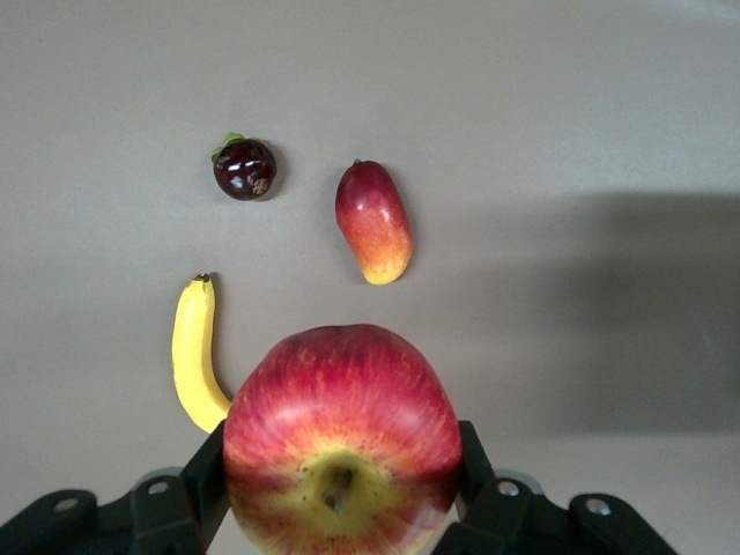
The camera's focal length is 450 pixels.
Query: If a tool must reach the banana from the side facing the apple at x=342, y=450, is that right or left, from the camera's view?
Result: right
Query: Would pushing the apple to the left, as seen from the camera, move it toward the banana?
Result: yes
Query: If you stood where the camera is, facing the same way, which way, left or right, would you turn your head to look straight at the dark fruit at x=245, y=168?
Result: left
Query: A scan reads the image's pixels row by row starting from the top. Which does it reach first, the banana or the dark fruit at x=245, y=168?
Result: the dark fruit
